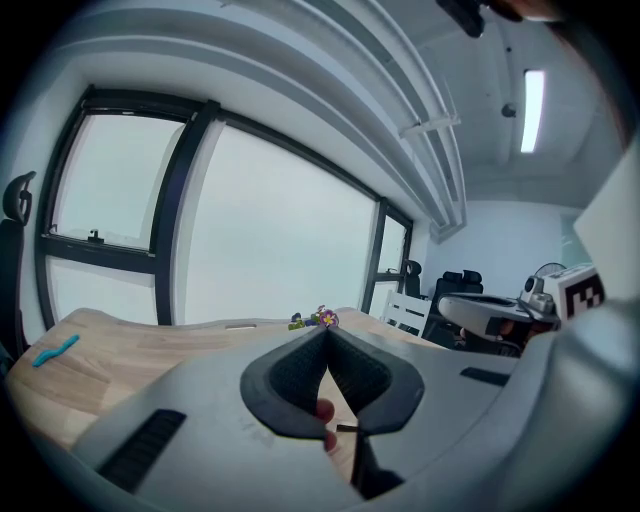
Work out how far the spot at <392, 297> is from the camera's viewpoint. 118.1 cm.
How much farther into the scene does the spot at <315, 223> lie than the spot at <249, 149>? 36.7 cm.
Which one is more in the foreground, the spot at <350, 220> or the spot at <429, 298>? The spot at <350, 220>.
Estimate the true distance between the spot at <315, 223> and the spot at <249, 149>. 68.1 cm.
How far back from the lens is the spot at <235, 212>? 79.2 cm.
Camera distance of the spot at <410, 143>? 89.5 cm.
